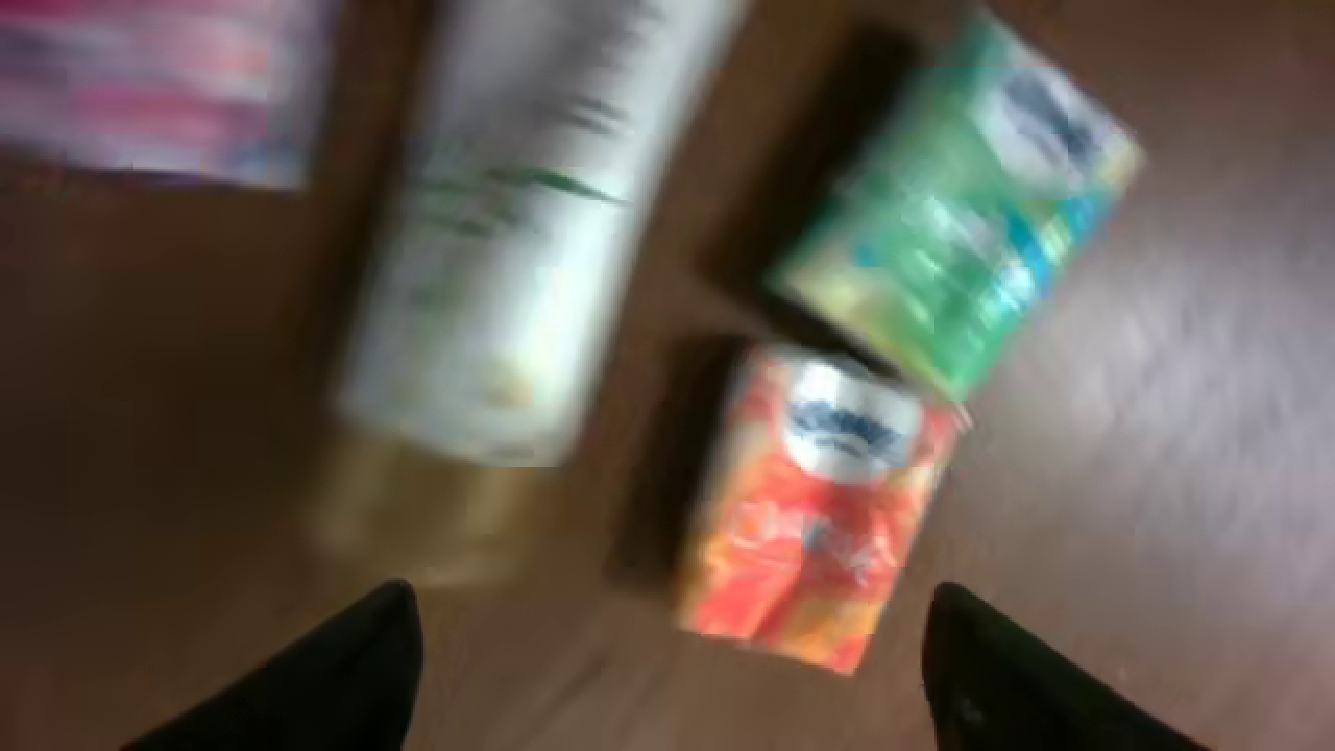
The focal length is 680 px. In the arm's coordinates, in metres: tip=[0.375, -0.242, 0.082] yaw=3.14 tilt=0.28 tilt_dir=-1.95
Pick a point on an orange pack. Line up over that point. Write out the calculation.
Orange pack: at (831, 459)
Spot straight below the gripper: (628, 448)
Gap right in the image ≈ 0.048 m
Gap up in the image ≈ 0.003 m
Image right, in the arm's axes = (cos(yaw), sin(yaw)) = (cos(3.14), sin(3.14)) = (-1.000, 0.002)
Image up, in the arm's axes = (-sin(yaw), cos(yaw)) = (-0.002, -1.000)
Move = gap right * image right + gap up * image up = 0.048 * (-1.000, 0.002) + 0.003 * (-0.002, -1.000) = (-0.048, -0.003) m
Target = tip + move = (0.375, -0.242) + (-0.048, -0.003) = (0.327, -0.245) m
Distance to move = sqrt((-0.048)^2 + (-0.003)^2) = 0.048 m
Already lined up (within 0.02 m)? 0.048 >= 0.02, so no
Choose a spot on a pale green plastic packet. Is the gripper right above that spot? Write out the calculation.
Pale green plastic packet: at (993, 174)
Spot straight below the gripper: (628, 448)
Gap right in the image ≈ 0.073 m
Gap up in the image ≈ 0.068 m
Image right, in the arm's axes = (cos(yaw), sin(yaw)) = (cos(3.14), sin(3.14)) = (-1.000, 0.002)
Image up, in the arm's axes = (-sin(yaw), cos(yaw)) = (-0.002, -1.000)
Move = gap right * image right + gap up * image up = 0.073 * (-1.000, 0.002) + 0.068 * (-0.002, -1.000) = (-0.073, -0.068) m
Target = tip + move = (0.375, -0.242) + (-0.073, -0.068) = (0.302, -0.310) m
Distance to move = sqrt((-0.073)^2 + (-0.068)^2) = 0.100 m
Lined up (within 0.02 m)? 0.100 >= 0.02, so no
